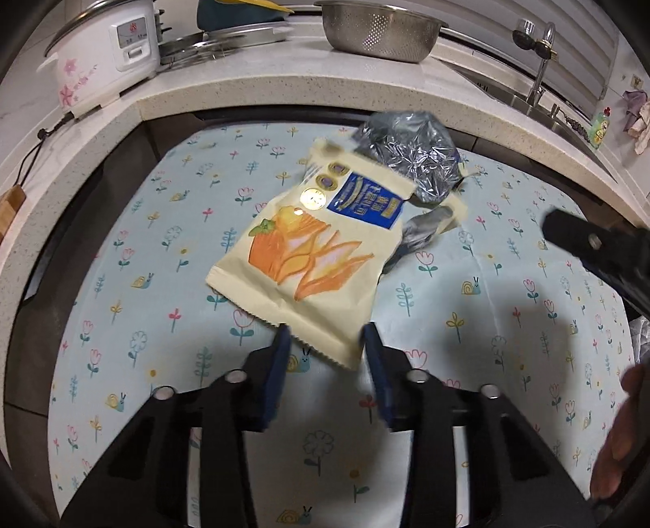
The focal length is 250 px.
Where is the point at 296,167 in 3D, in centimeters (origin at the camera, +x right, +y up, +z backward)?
(-2.9, 9.5, -23.5)

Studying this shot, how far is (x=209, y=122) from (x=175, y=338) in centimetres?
29.4

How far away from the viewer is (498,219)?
210mm

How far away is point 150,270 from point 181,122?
0.249 m

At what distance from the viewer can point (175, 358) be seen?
13.0cm

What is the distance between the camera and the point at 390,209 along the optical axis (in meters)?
0.156

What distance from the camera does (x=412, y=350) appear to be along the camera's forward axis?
0.140 meters

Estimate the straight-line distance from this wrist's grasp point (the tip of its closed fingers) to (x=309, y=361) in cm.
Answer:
2.4

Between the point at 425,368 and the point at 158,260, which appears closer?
the point at 425,368

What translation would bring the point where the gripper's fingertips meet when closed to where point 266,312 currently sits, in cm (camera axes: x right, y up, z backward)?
(-3.4, 0.7, -0.7)

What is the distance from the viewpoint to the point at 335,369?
0.133 metres

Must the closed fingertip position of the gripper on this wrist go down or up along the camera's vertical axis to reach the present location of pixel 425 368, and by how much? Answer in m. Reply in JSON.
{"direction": "down", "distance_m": 0.029}

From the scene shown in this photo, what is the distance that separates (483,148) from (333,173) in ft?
0.891

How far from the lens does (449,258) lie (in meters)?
0.179

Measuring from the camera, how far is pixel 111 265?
0.166 meters

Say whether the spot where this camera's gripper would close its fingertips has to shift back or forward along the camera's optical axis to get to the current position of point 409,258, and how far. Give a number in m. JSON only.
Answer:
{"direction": "forward", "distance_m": 0.047}

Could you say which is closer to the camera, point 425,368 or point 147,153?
point 425,368

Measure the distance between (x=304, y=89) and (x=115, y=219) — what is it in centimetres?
30.8

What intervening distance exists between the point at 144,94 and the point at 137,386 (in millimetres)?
397

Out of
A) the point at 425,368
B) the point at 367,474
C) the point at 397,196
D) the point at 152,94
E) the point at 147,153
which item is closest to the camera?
the point at 367,474

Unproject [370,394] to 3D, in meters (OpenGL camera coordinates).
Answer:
(0.025, -0.073, -0.126)

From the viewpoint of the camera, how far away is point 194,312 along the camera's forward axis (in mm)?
149

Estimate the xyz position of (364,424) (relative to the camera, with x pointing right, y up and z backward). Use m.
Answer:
(0.021, -0.088, -0.116)

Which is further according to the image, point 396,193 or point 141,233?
point 141,233

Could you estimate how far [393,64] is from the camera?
0.314 m

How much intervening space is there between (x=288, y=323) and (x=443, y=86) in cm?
37.6

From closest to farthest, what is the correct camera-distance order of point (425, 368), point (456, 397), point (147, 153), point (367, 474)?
1. point (456, 397)
2. point (367, 474)
3. point (425, 368)
4. point (147, 153)
